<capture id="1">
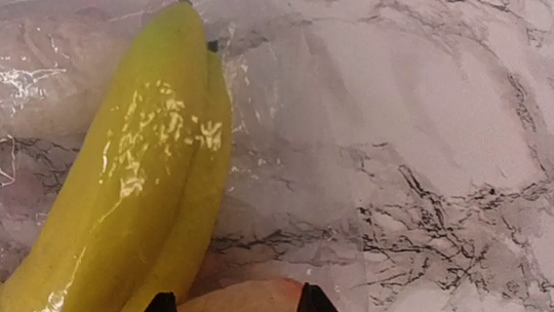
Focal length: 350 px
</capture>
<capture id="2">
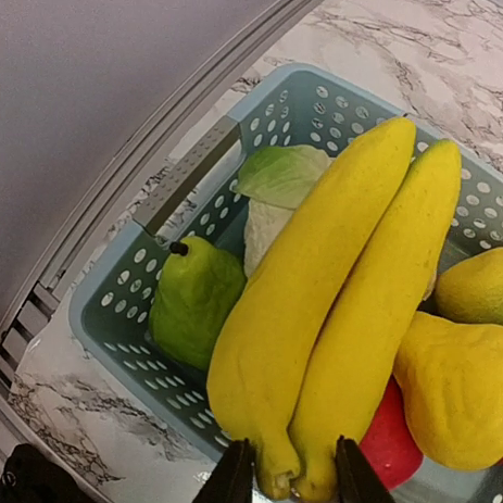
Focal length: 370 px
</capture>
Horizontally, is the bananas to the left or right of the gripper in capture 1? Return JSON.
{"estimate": "left"}
